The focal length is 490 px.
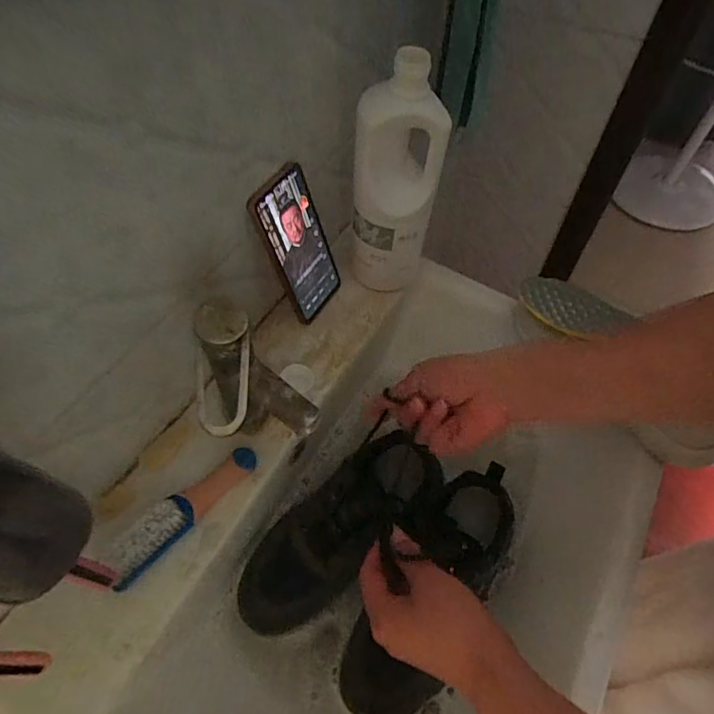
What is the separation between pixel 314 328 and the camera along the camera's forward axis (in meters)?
0.582

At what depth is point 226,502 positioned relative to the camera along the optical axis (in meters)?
0.475

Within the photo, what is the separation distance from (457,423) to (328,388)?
0.183 metres

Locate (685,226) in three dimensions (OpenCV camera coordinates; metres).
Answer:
(1.425, -0.567, 2.105)

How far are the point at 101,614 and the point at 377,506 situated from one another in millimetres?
261

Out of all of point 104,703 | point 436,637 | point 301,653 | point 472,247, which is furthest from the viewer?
point 472,247

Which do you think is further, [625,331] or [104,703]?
[104,703]

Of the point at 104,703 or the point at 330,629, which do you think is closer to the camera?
the point at 104,703

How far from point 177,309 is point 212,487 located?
174 millimetres

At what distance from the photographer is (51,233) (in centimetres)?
30.4

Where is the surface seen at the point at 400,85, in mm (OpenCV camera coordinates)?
(38, -238, 426)

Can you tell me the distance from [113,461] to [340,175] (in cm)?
41.0

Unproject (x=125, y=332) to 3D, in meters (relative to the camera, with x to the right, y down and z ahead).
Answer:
(-0.190, -0.020, 0.400)

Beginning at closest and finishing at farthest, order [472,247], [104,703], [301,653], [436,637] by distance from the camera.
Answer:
[436,637] < [104,703] < [301,653] < [472,247]

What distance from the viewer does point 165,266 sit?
1.338 ft

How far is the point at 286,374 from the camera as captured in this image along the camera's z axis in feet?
1.772

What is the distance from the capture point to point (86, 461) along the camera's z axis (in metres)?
0.418

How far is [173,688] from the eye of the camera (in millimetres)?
432

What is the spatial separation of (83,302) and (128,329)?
5.7 cm

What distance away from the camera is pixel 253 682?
465 millimetres

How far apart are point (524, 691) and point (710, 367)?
0.241 meters

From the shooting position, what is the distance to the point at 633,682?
53.6 cm

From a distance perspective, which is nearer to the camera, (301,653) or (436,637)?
(436,637)
